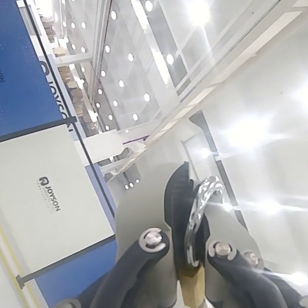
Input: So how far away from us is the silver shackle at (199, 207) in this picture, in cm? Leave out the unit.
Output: 10.9
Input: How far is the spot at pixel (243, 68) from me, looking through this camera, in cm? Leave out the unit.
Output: 481.6
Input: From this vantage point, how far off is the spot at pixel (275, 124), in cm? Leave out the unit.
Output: 448.8
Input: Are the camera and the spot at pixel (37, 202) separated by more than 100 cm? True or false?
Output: True
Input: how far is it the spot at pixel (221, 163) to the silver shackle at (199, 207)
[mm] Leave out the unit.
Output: 5941
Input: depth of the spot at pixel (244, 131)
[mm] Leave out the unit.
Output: 5075
